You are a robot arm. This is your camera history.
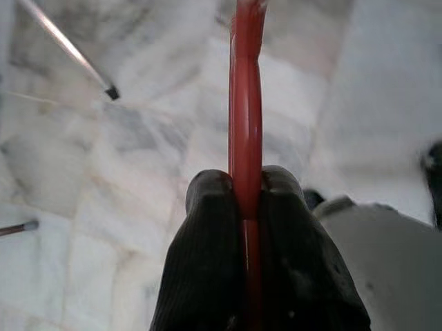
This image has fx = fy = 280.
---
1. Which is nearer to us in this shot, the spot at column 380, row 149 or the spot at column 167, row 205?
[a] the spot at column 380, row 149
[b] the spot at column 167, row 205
a
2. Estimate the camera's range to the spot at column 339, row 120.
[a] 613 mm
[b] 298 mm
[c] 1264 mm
a
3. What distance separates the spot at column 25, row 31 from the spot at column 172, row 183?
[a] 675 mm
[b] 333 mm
a
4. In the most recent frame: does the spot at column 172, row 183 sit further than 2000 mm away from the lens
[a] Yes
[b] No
b
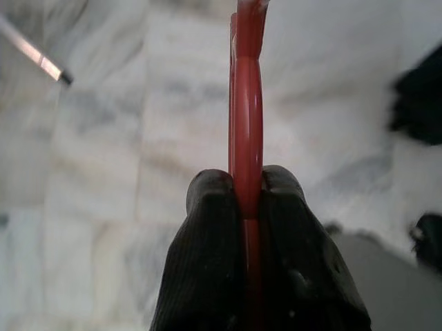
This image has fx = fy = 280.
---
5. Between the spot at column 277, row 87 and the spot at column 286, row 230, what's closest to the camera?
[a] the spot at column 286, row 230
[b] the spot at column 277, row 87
a
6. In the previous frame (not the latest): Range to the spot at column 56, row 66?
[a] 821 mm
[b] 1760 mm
a
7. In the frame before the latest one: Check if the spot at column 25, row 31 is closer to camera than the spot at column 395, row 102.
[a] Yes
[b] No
b
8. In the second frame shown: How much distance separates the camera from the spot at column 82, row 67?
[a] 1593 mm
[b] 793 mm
b
